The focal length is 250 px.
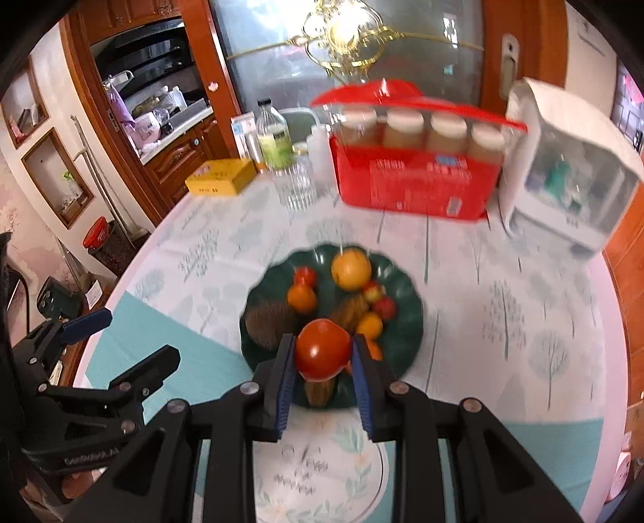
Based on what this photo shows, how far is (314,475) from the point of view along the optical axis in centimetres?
21.8

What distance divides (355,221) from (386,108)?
210mm

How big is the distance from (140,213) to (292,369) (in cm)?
156.5

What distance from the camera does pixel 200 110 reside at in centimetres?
124.8

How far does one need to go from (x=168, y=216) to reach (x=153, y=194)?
75.5 centimetres

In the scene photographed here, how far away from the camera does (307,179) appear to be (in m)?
0.445

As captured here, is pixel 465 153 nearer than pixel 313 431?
No

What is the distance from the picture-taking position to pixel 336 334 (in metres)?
0.111

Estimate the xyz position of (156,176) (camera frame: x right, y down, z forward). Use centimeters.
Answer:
(-94.1, -56.8, 107.2)

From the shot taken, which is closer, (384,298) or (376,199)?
(384,298)

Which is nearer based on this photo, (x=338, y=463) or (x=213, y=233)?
(x=338, y=463)

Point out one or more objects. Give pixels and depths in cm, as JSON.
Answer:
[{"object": "dark green plate", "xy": [403, 290], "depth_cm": 32.1}, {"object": "red tomato", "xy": [322, 349], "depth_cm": 10.6}, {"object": "large yellow-orange fruit", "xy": [351, 268], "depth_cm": 31.8}]

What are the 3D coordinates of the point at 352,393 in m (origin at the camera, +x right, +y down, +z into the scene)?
(0.035, 0.135, 0.261)

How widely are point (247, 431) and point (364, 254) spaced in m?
0.321

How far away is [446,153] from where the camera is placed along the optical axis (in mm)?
295

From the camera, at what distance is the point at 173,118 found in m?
1.068

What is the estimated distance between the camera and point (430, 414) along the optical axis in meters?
0.060

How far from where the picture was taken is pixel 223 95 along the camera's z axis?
1.604 feet
